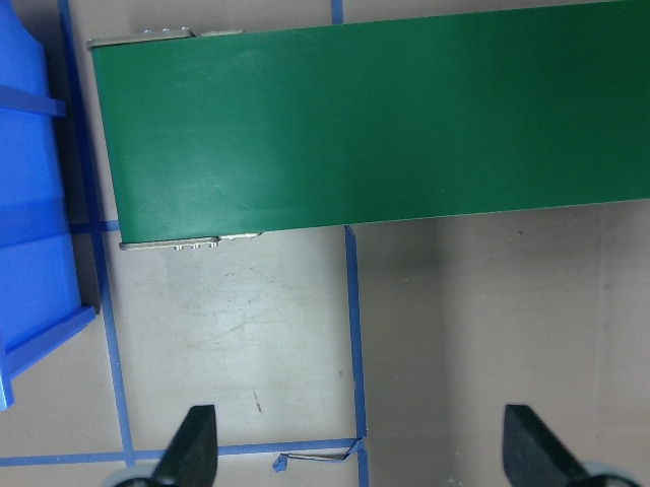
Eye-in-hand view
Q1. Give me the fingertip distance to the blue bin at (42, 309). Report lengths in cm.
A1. 34cm

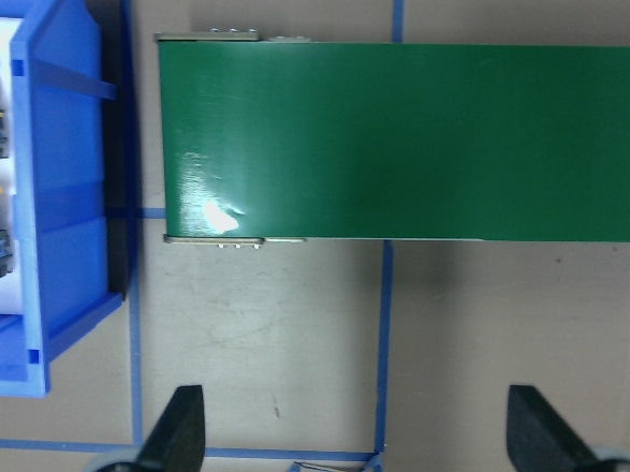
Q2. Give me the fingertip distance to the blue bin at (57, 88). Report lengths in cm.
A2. 31cm

